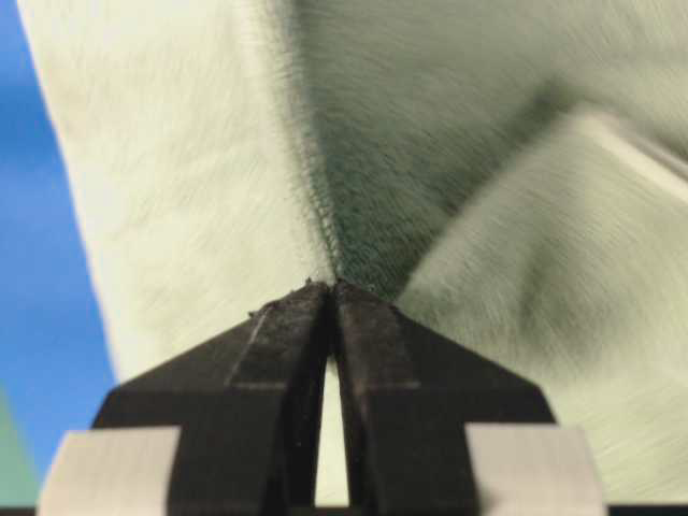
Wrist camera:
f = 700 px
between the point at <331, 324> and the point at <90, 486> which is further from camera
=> the point at <331, 324>
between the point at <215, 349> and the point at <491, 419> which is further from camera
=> the point at <215, 349>
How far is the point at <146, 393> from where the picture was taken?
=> 8.6 centimetres
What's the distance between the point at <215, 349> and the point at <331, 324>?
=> 4.5 centimetres
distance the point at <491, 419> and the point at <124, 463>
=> 4.2 centimetres
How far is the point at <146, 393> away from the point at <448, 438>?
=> 3.7 centimetres
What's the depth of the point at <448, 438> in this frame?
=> 7.9 centimetres
